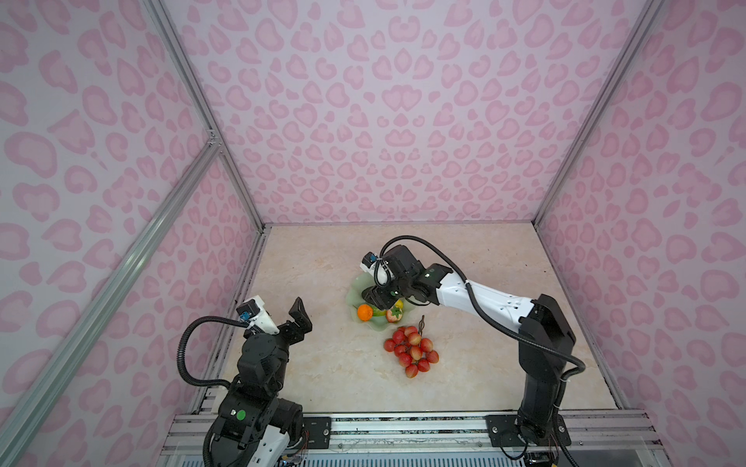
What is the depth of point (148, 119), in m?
0.700
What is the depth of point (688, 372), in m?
0.667
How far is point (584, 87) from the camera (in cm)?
86.5
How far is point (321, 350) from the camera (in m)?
0.891
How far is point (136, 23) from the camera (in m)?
0.664
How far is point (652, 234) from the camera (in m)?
0.748
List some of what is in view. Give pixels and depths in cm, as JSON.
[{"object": "left diagonal aluminium frame bar", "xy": [212, 148], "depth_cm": 90.4}, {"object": "aluminium base rail", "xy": [609, 438], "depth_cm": 74.1}]
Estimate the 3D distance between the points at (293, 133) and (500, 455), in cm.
109.6
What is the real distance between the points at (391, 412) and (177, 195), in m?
0.808
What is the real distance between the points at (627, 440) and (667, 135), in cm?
76.5
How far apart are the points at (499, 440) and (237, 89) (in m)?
1.202
